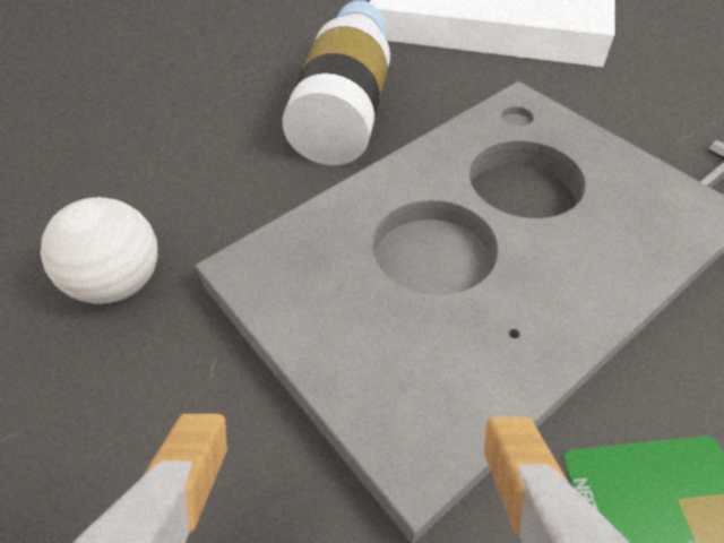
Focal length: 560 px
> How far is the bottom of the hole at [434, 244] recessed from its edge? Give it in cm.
approx. 1.3 cm
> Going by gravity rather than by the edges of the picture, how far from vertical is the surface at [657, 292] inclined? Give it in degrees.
approx. 90 deg
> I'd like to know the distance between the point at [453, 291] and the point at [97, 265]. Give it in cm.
approx. 13.9 cm
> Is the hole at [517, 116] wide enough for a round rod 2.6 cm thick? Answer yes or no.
no
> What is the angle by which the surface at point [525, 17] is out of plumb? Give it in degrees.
approx. 89 deg
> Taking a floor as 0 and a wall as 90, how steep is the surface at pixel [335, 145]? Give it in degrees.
approx. 90 deg
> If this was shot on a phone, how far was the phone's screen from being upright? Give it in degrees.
approx. 52 deg
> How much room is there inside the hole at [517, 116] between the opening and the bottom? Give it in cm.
approx. 0.5 cm
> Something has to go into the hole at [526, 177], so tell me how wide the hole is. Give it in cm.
approx. 5.2 cm
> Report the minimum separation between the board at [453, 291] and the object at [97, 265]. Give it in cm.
approx. 1.6 cm
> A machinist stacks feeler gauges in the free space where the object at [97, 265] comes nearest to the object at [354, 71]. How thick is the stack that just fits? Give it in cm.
approx. 8.2 cm
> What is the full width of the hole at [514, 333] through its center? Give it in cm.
approx. 0.4 cm
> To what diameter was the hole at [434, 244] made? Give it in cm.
approx. 5.2 cm
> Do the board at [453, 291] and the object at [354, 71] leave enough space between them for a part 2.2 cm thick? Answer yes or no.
no
